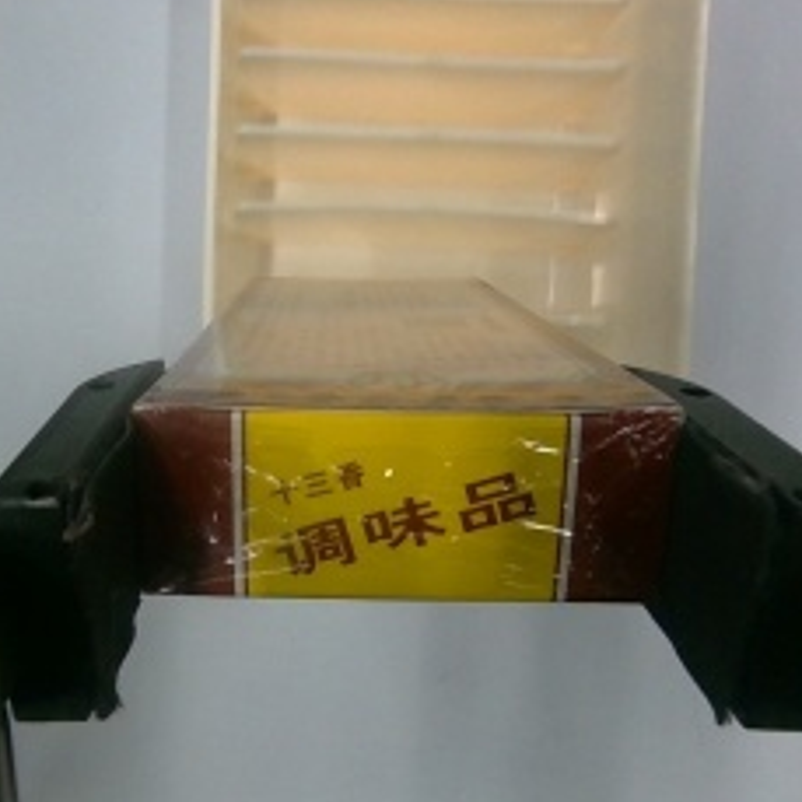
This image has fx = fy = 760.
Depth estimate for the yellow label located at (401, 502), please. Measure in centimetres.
The range from the camera to the yellow label located at (401, 502) is 8.1 cm.
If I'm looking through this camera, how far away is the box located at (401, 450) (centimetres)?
The range from the camera to the box located at (401, 450) is 8.0 cm.
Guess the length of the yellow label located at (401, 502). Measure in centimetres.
Along its longest axis, the yellow label located at (401, 502) measures 3.4 cm.
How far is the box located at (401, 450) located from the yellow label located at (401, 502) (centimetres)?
The direct distance between the box located at (401, 450) and the yellow label located at (401, 502) works out to 0.6 cm.
